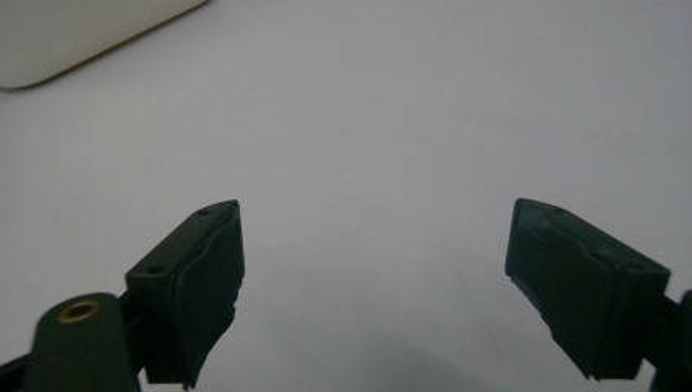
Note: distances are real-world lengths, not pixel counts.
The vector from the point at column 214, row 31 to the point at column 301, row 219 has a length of 0.264 m.
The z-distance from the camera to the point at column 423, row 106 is 0.229 m.
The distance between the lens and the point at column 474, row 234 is 0.159 m.
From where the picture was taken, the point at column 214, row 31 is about 0.344 m away.
